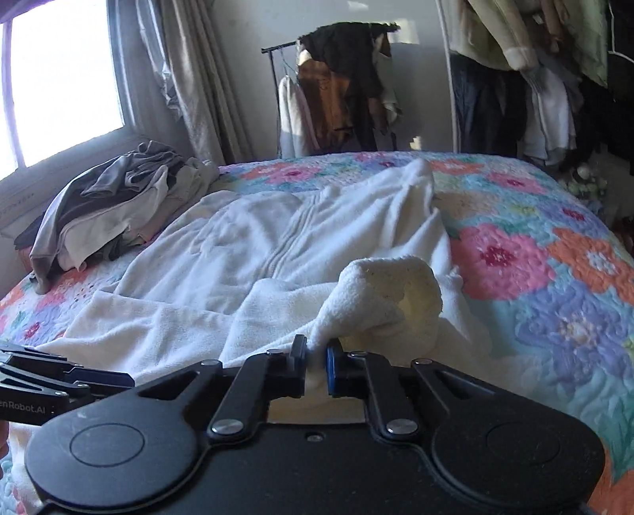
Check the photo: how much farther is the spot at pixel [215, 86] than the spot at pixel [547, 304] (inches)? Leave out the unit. 43.9
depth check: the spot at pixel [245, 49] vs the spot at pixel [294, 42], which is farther spot at pixel [245, 49]
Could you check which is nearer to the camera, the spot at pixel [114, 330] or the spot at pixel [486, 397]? spot at pixel [486, 397]
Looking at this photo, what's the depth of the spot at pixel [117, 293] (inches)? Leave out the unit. 14.4
